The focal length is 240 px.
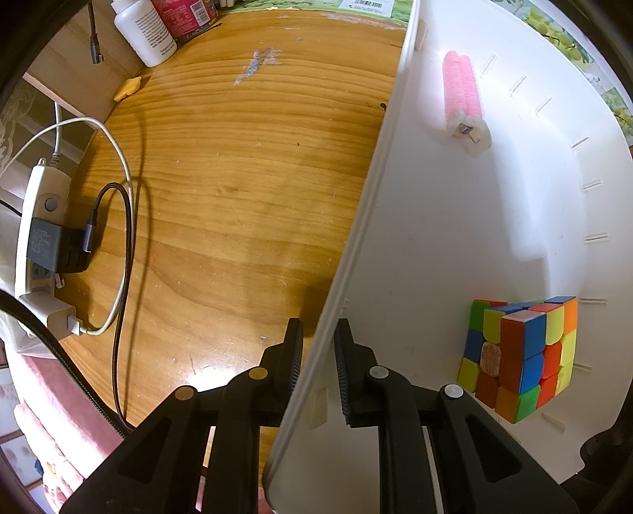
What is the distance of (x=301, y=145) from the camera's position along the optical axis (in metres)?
0.17

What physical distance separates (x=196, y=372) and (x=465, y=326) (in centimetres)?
21.0

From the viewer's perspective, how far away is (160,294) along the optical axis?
0.546 feet

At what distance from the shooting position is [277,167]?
0.558 feet

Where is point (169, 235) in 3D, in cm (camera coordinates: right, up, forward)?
(-11.9, 2.3, 17.0)

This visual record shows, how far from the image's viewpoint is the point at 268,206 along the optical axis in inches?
6.62

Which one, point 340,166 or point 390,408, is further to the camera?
point 340,166

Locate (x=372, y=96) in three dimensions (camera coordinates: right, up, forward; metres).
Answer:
(0.048, 0.146, 0.173)

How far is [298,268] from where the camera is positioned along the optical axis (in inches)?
6.47

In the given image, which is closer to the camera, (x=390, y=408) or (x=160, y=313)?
(x=390, y=408)

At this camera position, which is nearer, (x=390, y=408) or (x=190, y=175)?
(x=390, y=408)

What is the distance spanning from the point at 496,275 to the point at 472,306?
3.5cm

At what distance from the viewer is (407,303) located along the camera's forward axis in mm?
159

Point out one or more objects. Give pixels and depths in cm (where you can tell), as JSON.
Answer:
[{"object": "colourful puzzle cube", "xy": [522, 356]}, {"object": "white bin", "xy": [435, 237], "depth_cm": 16.0}, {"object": "pink hair roller clip", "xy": [463, 95], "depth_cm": 13.6}]

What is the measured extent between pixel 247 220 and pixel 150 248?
0.09m

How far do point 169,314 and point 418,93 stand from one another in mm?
284

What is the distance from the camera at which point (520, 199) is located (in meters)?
0.16

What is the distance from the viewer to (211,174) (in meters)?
0.17
